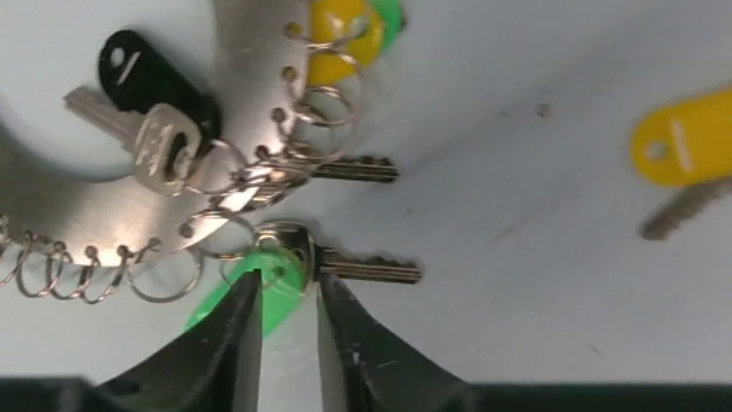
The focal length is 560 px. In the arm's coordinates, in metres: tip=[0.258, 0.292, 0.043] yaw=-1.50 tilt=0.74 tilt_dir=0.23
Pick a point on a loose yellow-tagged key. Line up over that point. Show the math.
Loose yellow-tagged key: at (685, 137)
Where the gripper would land: (300, 264)
Offset right in the image ≈ 0.106 m
Offset up in the image ≈ 0.039 m
Image right, in the arm's axes = (cos(yaw), sin(yaw)) = (cos(-1.50), sin(-1.50)) = (0.071, -0.997)
Image up, in the arm's axes = (-sin(yaw), cos(yaw)) = (0.997, 0.071)
Move = offset right × image right + offset up × image up = 0.106 × (0.071, -0.997) + 0.039 × (0.997, 0.071) = (0.046, -0.103) m
Goal = tip + move = (0.258, 0.292) + (0.046, -0.103) = (0.304, 0.189) m
Distance to move = √(0.046² + (-0.103)²) = 0.113 m
Lined up to begin with (within 0.02 m)? 0.113 ≥ 0.02, so no
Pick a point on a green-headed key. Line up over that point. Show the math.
Green-headed key: at (276, 289)
Where the gripper would land: (300, 264)
Offset right in the image ≈ -0.008 m
Offset up in the image ≈ -0.008 m
Image right, in the arm's axes = (cos(yaw), sin(yaw)) = (cos(-1.50), sin(-1.50)) = (0.071, -0.997)
Image up, in the arm's axes = (-sin(yaw), cos(yaw)) = (0.997, 0.071)
Move = offset right × image right + offset up × image up = -0.008 × (0.071, -0.997) + (-0.008) × (0.997, 0.071) = (-0.009, 0.007) m
Goal = tip + move = (0.258, 0.292) + (-0.009, 0.007) = (0.249, 0.299) m
Distance to move = √((-0.009)² + 0.007²) = 0.011 m
Lined up to begin with (within 0.02 m)? 0.011 < 0.02, so yes
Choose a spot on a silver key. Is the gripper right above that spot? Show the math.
Silver key: at (155, 114)
Where the gripper would land: (300, 264)
Offset right in the image ≈ -0.043 m
Offset up in the image ≈ 0.046 m
Image right, in the arm's axes = (cos(yaw), sin(yaw)) = (cos(-1.50), sin(-1.50)) = (0.071, -0.997)
Image up, in the arm's axes = (-sin(yaw), cos(yaw)) = (0.997, 0.071)
Move = offset right × image right + offset up × image up = -0.043 × (0.071, -0.997) + 0.046 × (0.997, 0.071) = (0.043, 0.046) m
Goal = tip + move = (0.258, 0.292) + (0.043, 0.046) = (0.301, 0.338) m
Distance to move = √(0.043² + 0.046²) = 0.063 m
Lined up (within 0.02 m)? 0.063 ≥ 0.02, so no
